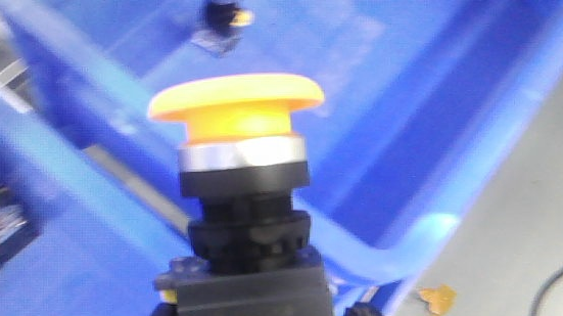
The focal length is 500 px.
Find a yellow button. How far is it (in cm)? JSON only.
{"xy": [234, 107], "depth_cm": 9.4}
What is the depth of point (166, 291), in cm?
10.0
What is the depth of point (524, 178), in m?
1.332
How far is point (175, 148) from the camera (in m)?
0.260
